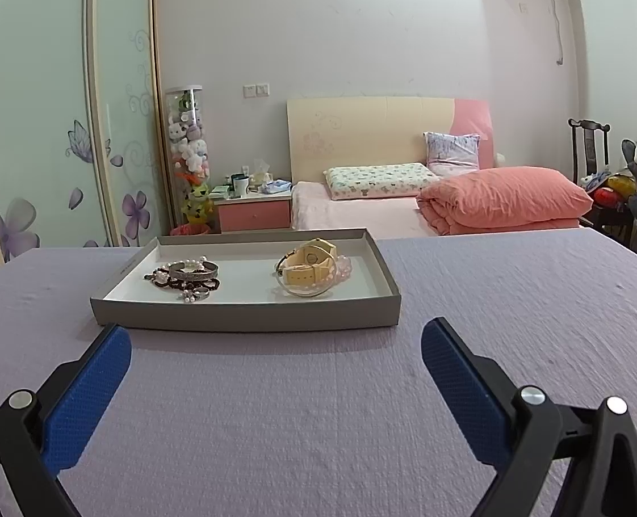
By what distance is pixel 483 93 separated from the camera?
2.208m

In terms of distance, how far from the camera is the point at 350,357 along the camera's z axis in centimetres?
30.0

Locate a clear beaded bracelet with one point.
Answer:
(309, 274)

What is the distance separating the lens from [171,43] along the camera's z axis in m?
1.920

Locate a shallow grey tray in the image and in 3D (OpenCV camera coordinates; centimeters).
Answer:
(244,317), at (-6.9, 5.7, 32.4)

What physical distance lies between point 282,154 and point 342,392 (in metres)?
2.198

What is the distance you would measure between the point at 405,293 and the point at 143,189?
1.927 m

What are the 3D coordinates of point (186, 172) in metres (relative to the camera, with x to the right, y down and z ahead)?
(-0.844, -0.549, 2.092)

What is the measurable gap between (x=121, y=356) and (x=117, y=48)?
2.033 metres

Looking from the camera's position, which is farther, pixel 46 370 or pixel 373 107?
pixel 373 107

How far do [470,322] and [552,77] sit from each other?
302.3cm

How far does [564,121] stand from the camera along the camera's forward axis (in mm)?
2318

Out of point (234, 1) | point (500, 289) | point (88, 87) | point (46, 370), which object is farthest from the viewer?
point (234, 1)

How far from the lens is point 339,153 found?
7.328ft

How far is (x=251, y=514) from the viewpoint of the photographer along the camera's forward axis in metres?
0.160

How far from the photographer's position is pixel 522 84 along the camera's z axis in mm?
2193

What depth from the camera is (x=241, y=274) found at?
0.456 m

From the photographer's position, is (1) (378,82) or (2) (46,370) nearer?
(2) (46,370)

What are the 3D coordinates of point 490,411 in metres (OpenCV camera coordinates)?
(0.041, 0.036, 0.070)
